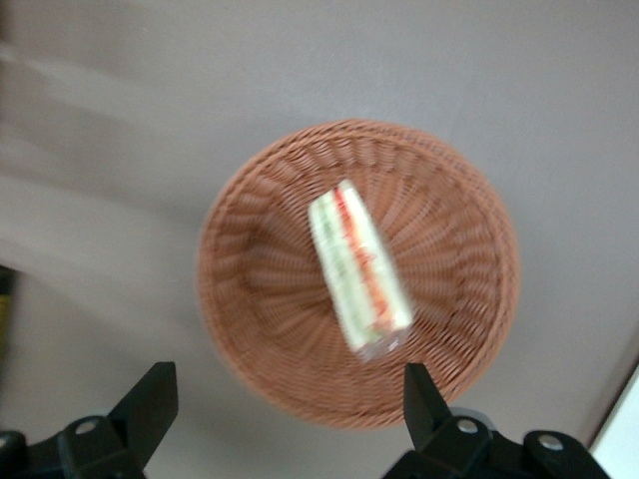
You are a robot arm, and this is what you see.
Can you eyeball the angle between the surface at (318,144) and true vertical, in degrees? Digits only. 28
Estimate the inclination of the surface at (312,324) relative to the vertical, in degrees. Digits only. 87
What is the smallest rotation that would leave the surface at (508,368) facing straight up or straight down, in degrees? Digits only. 0
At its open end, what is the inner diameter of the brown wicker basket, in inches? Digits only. 10.7
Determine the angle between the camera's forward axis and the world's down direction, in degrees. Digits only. 11
